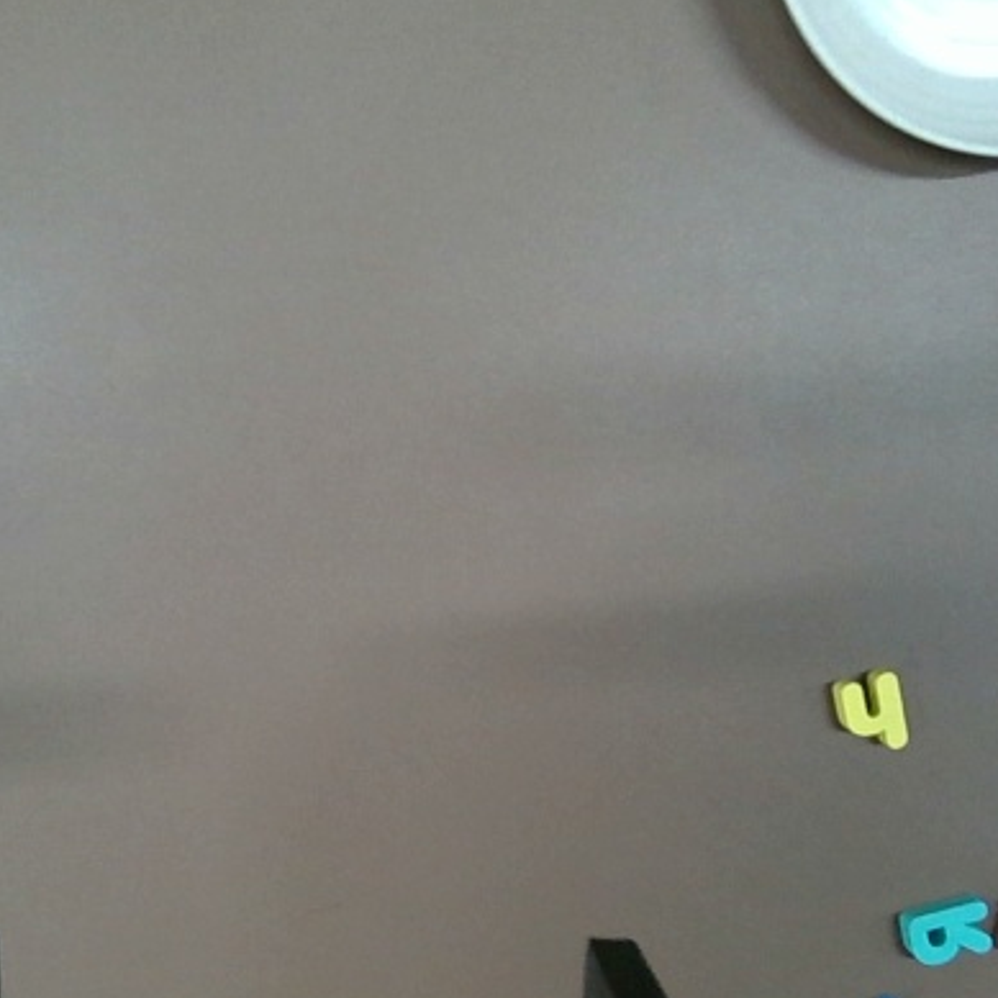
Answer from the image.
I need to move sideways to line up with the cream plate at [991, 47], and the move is 23.3 centimetres to the right.
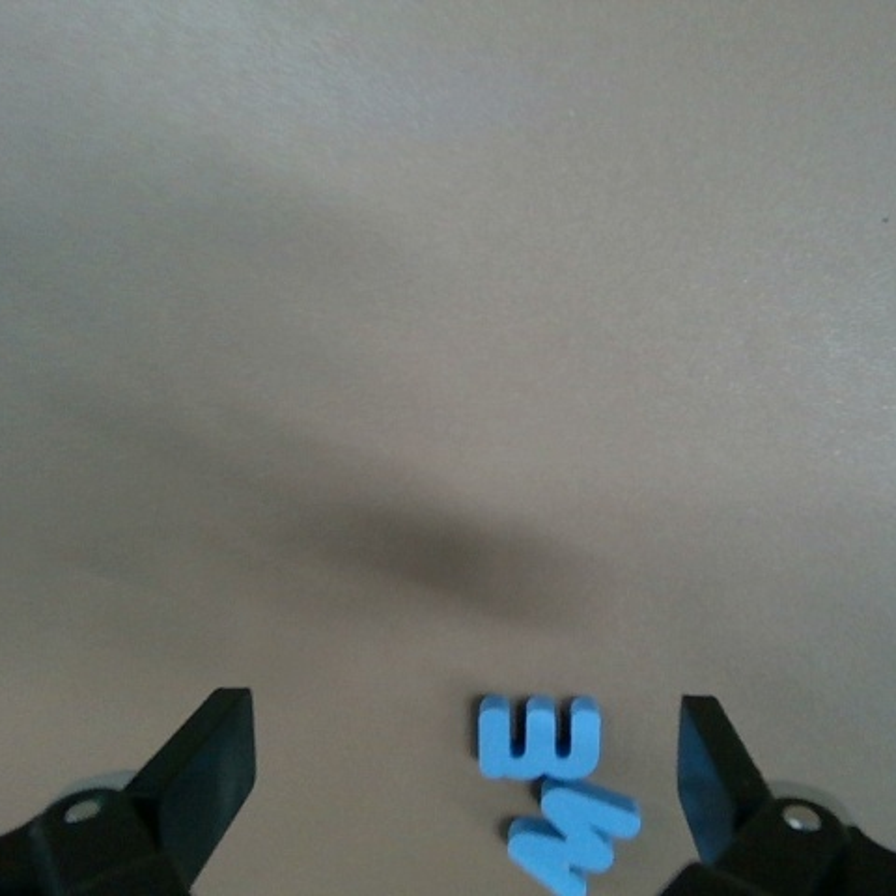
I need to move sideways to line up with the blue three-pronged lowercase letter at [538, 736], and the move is 1.8 centimetres to the right.
